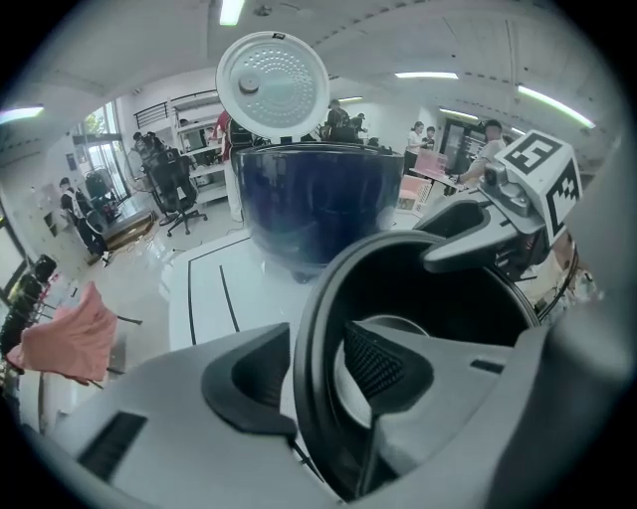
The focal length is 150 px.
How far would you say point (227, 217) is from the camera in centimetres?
201.5

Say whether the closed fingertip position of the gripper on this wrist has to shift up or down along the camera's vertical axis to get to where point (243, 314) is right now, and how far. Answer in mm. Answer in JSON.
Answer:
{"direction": "down", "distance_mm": 54}

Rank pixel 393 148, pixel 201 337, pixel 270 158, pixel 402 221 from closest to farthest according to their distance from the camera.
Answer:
pixel 270 158, pixel 201 337, pixel 402 221, pixel 393 148

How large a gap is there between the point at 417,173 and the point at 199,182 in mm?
3744

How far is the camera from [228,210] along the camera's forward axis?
2156 mm

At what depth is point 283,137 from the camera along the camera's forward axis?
0.286 m

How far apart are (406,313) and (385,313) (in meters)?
0.028

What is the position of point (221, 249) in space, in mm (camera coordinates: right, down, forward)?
(-241, -6, 344)

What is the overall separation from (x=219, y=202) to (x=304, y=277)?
2859 mm

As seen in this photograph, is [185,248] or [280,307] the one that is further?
[185,248]

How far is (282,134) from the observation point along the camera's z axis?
284 millimetres

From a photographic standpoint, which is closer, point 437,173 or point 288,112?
point 288,112

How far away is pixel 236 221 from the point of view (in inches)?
75.12

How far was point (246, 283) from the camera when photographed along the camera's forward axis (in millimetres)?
274

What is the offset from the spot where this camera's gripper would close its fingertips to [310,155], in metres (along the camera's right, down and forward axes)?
(-0.014, -0.143, 0.015)

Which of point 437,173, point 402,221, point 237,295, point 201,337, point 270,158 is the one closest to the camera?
point 270,158

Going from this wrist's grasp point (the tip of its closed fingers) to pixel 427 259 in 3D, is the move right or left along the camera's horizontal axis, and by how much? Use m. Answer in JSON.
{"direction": "right", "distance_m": 0.102}

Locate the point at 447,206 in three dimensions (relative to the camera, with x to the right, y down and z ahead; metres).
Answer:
(0.160, -0.055, 0.145)

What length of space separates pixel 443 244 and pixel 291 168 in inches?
6.52

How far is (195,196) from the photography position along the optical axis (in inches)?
67.76

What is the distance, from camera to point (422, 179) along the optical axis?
105.8cm

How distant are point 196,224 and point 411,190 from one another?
9.005 feet

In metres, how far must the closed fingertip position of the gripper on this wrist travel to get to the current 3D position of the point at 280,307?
0.155

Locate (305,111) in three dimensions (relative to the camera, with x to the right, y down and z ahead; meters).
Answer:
(-0.028, -0.343, 0.288)

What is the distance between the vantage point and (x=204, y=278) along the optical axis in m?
0.276

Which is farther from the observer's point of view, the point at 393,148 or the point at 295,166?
the point at 393,148

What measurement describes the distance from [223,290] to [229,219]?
6.888ft
